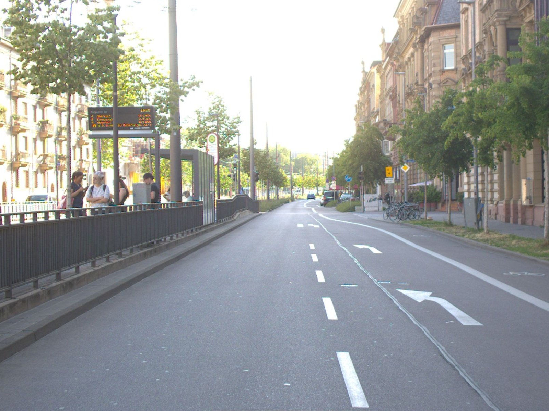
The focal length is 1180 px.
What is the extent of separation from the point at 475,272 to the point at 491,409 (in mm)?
15083

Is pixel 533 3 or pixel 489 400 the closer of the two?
pixel 489 400

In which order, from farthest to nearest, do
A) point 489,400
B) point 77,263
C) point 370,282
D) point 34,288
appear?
point 370,282 > point 77,263 > point 34,288 > point 489,400

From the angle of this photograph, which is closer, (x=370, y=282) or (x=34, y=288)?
(x=34, y=288)

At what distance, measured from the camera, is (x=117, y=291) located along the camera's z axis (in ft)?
54.6

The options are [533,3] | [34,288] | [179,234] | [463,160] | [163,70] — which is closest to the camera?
[34,288]

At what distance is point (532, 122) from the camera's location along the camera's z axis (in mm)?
30169

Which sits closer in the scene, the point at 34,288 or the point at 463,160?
the point at 34,288

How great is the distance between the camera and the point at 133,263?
2136cm

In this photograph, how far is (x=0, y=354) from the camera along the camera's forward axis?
10.3m

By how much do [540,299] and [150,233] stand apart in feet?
31.1

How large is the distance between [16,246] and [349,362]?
14.4ft

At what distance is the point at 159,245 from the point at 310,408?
17754mm

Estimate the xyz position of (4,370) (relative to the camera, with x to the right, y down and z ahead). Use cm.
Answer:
(-229, 139, 1000)

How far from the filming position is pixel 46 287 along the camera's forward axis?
14.8 metres

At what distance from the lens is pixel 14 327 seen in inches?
478

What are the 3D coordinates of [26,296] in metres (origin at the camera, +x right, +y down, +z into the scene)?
(-2.88, 1.05, 13.68)

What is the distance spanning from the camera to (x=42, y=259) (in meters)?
14.6

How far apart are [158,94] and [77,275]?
53.9ft

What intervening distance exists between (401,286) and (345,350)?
324 inches

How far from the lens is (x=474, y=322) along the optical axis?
1447 centimetres

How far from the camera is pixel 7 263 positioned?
42.0 ft

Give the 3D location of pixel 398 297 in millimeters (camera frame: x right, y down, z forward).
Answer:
(1869, 1379, 17707)
